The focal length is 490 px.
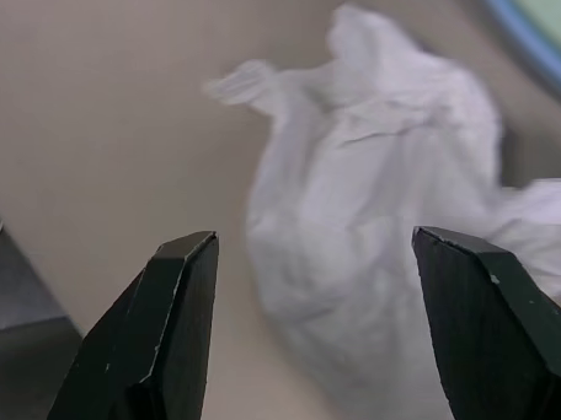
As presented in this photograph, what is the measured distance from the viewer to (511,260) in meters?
0.07

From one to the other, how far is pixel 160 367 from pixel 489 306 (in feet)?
0.15

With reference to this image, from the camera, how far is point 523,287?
0.07 m

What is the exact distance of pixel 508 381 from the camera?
0.07m

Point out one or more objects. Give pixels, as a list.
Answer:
- crumpled white tissue (366,220)

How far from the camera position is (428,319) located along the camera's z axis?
3.79 inches

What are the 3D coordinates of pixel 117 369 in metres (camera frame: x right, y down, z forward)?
(-0.019, 0.019, 0.057)

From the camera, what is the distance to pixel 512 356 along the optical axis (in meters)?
0.07

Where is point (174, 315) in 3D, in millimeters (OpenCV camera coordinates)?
(-14, 14, 64)

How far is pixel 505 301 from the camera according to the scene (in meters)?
0.07

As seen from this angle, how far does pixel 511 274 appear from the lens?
7.1 cm

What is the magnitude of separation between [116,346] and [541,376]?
5.2 centimetres

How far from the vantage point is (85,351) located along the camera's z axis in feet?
0.20

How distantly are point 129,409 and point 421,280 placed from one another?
66mm
